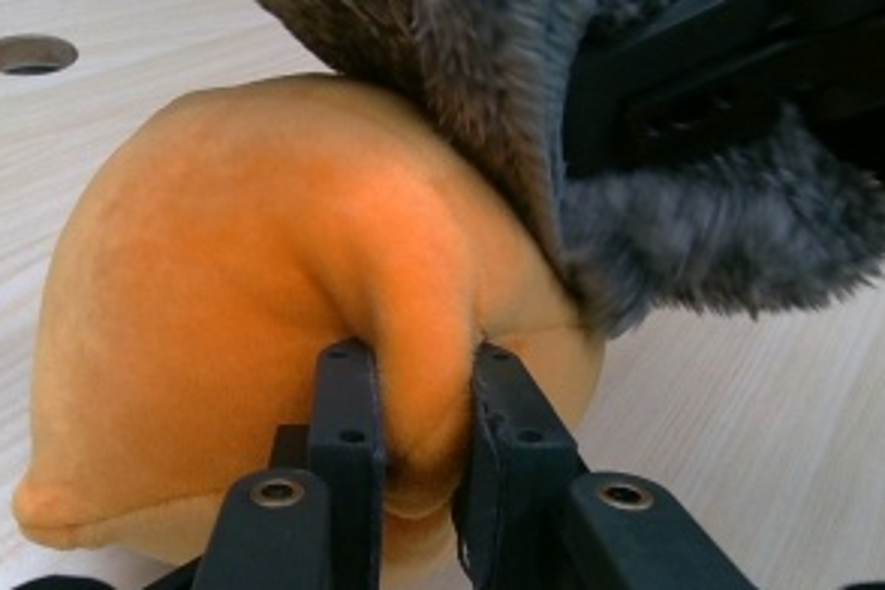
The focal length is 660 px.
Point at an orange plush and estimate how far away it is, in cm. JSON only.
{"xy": [290, 227], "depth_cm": 9.7}
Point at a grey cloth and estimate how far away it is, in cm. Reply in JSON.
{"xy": [751, 230], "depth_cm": 11.2}
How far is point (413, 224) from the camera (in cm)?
9.3
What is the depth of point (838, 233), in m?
0.114
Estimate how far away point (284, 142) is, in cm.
11.5
